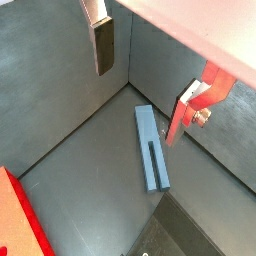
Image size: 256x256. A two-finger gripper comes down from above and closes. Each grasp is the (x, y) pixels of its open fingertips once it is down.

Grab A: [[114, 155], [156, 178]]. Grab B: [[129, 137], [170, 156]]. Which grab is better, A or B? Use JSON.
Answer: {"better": "B", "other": "finger_hits_object"}

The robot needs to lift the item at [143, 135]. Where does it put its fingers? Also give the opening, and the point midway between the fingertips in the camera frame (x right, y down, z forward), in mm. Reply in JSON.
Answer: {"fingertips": [[134, 147], [163, 143]], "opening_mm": 62, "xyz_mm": [51, 26, 327]}

